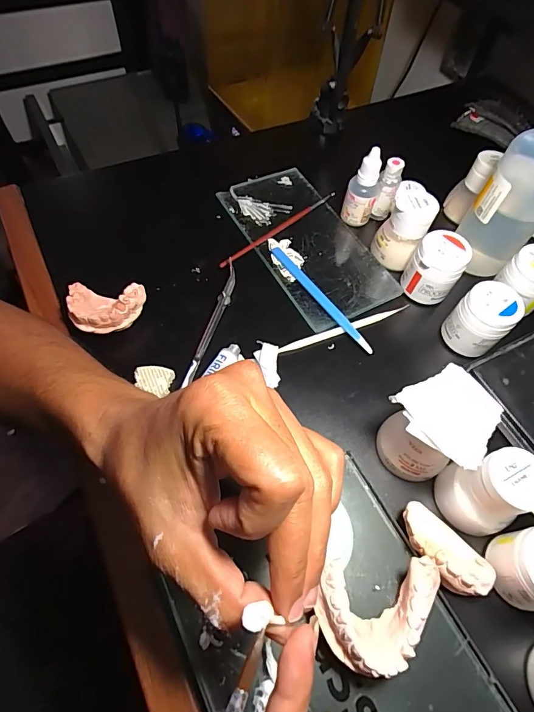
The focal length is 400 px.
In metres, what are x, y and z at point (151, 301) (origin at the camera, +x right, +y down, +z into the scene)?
(-0.103, -0.049, 0.359)

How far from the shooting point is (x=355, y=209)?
0.40m

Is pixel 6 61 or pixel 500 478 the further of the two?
pixel 6 61

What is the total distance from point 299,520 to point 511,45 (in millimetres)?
722

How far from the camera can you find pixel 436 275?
34.4cm

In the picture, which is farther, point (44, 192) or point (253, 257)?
point (44, 192)

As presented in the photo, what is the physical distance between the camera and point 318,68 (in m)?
0.67

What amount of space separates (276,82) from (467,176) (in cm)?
46.2

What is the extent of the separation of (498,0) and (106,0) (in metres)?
0.73

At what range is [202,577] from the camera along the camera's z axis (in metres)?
0.16

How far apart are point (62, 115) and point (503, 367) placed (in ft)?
3.19

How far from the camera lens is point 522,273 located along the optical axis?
339mm

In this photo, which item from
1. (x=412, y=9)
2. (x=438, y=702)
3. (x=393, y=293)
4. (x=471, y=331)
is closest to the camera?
(x=438, y=702)

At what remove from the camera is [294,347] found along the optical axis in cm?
34.0

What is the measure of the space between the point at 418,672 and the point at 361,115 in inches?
22.59

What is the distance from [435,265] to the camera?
1.112 feet

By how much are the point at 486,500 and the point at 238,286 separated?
25.1cm

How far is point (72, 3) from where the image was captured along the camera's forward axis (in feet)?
2.62

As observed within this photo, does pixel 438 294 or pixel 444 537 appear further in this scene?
pixel 438 294

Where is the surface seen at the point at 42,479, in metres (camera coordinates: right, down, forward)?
(-0.562, 0.310, 1.001)

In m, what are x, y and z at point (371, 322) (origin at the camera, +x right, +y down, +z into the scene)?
(0.094, -0.030, 0.360)

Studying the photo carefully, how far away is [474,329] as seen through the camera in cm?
32.1

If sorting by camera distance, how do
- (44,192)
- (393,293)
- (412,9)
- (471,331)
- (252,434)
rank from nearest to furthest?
(252,434) → (471,331) → (393,293) → (44,192) → (412,9)
